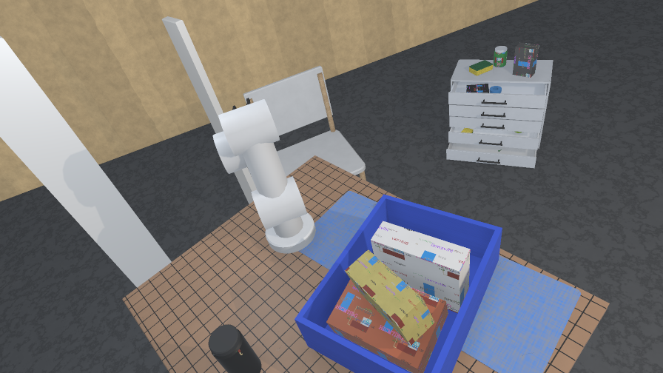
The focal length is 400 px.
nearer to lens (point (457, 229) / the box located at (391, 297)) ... the box located at (391, 297)
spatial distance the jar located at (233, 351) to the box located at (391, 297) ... 33.2 cm
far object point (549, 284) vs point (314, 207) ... point (314, 207)
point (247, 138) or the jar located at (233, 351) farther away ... point (247, 138)
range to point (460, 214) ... 226.0 cm
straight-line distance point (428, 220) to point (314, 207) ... 38.0 cm
